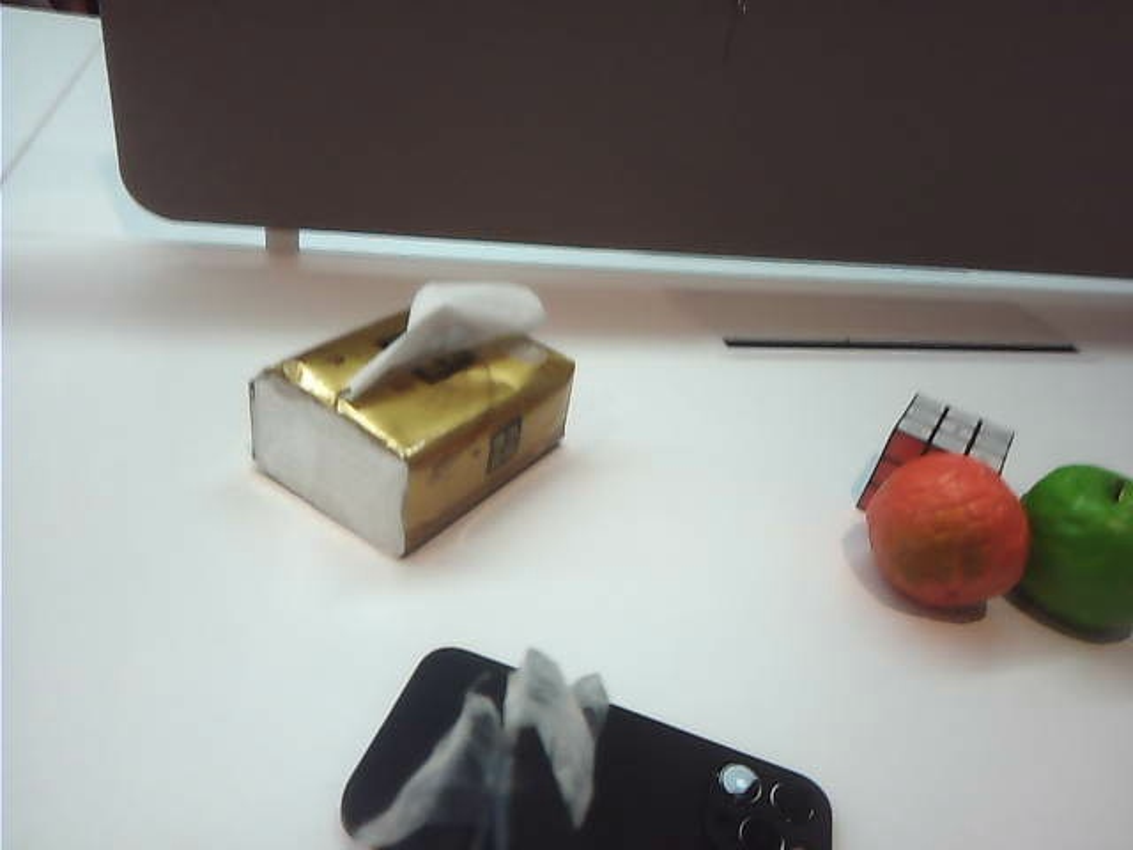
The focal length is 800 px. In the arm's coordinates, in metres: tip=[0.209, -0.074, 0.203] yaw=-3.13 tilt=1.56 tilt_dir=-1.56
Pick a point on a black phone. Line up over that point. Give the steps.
Black phone: pixel (655, 787)
Spot straight below the gripper: below the image
Offset right in the image ≈ 0.060 m
Offset up in the image ≈ 0.120 m
Image right, in the arm's axes = (cos(yaw), sin(yaw)) = (cos(-3.13), sin(-3.13)) = (-1.000, -0.012)
Image up, in the arm's axes = (-sin(yaw), cos(yaw)) = (0.012, -1.000)
Move = offset right * image right + offset up * image up = 0.060 * (-1.000, -0.012) + 0.120 * (0.012, -1.000) = (-0.059, -0.121) m
New position = tip + move = (0.209, -0.074) + (-0.059, -0.121) = (0.150, -0.195) m
Distance to move = sqrt((-0.059)^2 + (-0.121)^2) = 0.135 m
Lined up before moving (within 0.02 m)? 0.135 >= 0.02, so no
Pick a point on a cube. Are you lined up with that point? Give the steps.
Cube: pixel (937, 443)
Spot straight below the gripper: below the image
Offset right in the image ≈ 0.217 m
Offset up in the image ≈ 0.309 m
Image right, in the arm's axes = (cos(yaw), sin(yaw)) = (cos(-3.13), sin(-3.13)) = (-1.000, -0.012)
Image up, in the arm's axes = (-sin(yaw), cos(yaw)) = (0.012, -1.000)
Move = offset right * image right + offset up * image up = 0.217 * (-1.000, -0.012) + 0.309 * (0.012, -1.000) = (-0.213, -0.312) m
New position = tip + move = (0.209, -0.074) + (-0.213, -0.312) = (-0.004, -0.386) m
Distance to move = sqrt((-0.213)^2 + (-0.312)^2) = 0.378 m
Lined up (within 0.02 m)? 0.378 >= 0.02, so no
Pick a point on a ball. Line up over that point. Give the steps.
Ball: pixel (949, 530)
Spot straight below the gripper: below the image
Offset right in the image ≈ 0.197 m
Offset up in the image ≈ 0.237 m
Image right, in the arm's axes = (cos(yaw), sin(yaw)) = (cos(-3.13), sin(-3.13)) = (-1.000, -0.012)
Image up, in the arm's axes = (-sin(yaw), cos(yaw)) = (0.012, -1.000)
Move = offset right * image right + offset up * image up = 0.197 * (-1.000, -0.012) + 0.237 * (0.012, -1.000) = (-0.194, -0.239) m
New position = tip + move = (0.209, -0.074) + (-0.194, -0.239) = (0.015, -0.313) m
Distance to move = sqrt((-0.194)^2 + (-0.239)^2) = 0.308 m
Lined up before moving (within 0.02 m)? 0.308 >= 0.02, so no
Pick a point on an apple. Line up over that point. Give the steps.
Apple: pixel (1080, 548)
Spot straight below the gripper: below the image
Offset right in the image ≈ 0.267 m
Offset up in the image ≈ 0.244 m
Image right, in the arm's axes = (cos(yaw), sin(yaw)) = (cos(-3.13), sin(-3.13)) = (-1.000, -0.012)
Image up, in the arm's axes = (-sin(yaw), cos(yaw)) = (0.012, -1.000)
Move = offset right * image right + offset up * image up = 0.267 * (-1.000, -0.012) + 0.244 * (0.012, -1.000) = (-0.264, -0.247) m
New position = tip + move = (0.209, -0.074) + (-0.264, -0.247) = (-0.055, -0.321) m
Distance to move = sqrt((-0.264)^2 + (-0.247)^2) = 0.362 m
Lined up before moving (within 0.02 m)? 0.362 >= 0.02, so no
